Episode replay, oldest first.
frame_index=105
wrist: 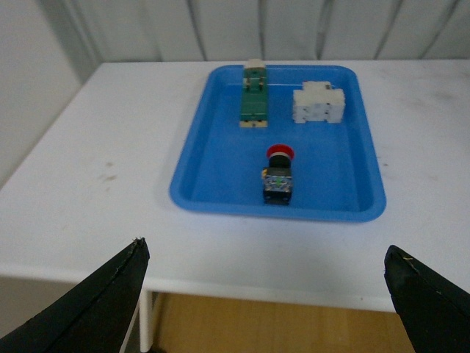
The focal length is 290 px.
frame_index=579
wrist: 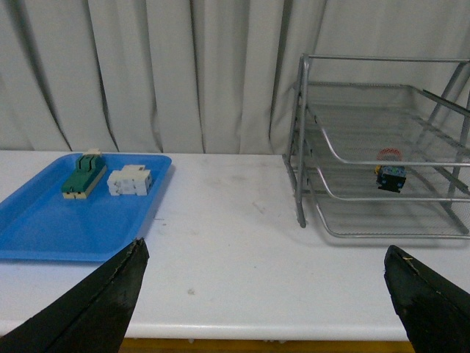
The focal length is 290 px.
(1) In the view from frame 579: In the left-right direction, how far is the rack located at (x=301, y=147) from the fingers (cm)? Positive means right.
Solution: 10.5
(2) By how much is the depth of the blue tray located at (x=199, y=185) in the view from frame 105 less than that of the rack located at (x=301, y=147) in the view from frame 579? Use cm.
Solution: 7.8
